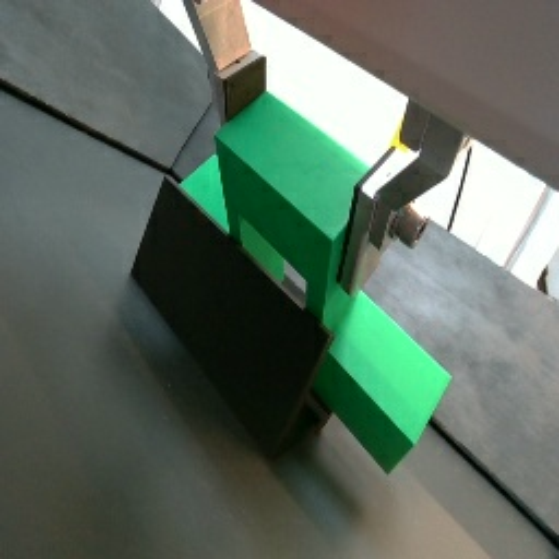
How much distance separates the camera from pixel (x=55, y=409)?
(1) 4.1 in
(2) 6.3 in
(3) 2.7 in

1

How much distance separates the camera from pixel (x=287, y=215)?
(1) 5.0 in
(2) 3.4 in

1

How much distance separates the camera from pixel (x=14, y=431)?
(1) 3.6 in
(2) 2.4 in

1

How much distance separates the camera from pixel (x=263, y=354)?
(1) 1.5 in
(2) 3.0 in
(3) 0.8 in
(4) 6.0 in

4

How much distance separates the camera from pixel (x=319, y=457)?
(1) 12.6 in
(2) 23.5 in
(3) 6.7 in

3

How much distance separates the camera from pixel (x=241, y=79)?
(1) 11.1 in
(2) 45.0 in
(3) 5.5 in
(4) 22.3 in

3

